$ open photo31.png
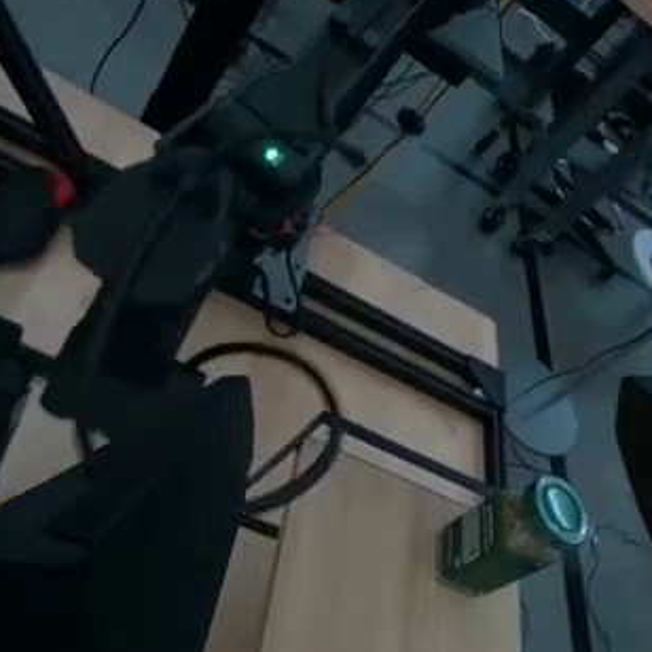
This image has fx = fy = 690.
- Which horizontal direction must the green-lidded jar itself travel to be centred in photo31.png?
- Left
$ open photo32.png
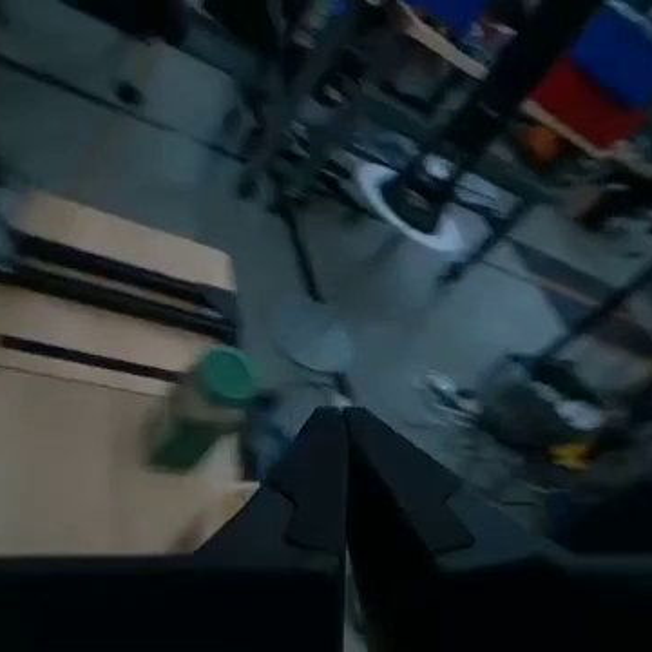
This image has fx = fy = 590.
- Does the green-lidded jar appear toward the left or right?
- Left
